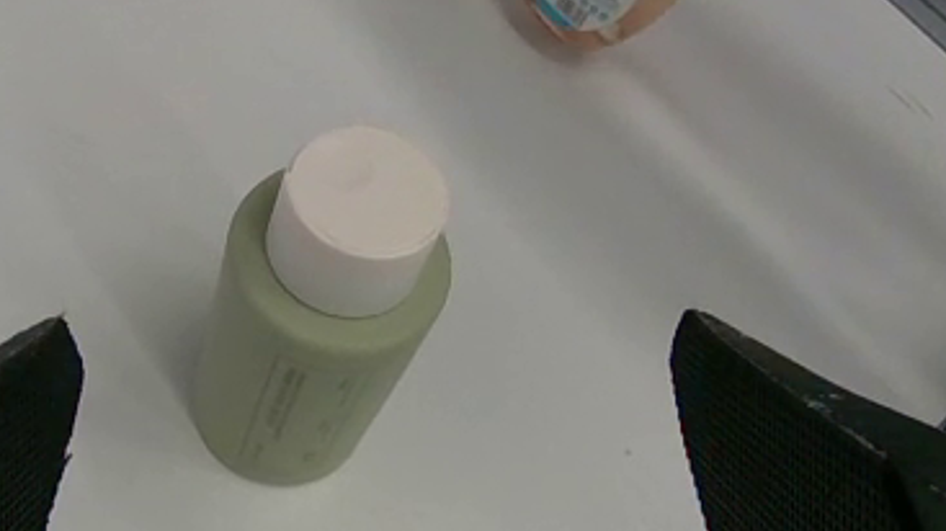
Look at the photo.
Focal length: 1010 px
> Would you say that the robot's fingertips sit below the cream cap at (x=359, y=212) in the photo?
yes
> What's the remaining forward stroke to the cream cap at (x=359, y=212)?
82 millimeters
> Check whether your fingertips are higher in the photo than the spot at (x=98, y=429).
yes
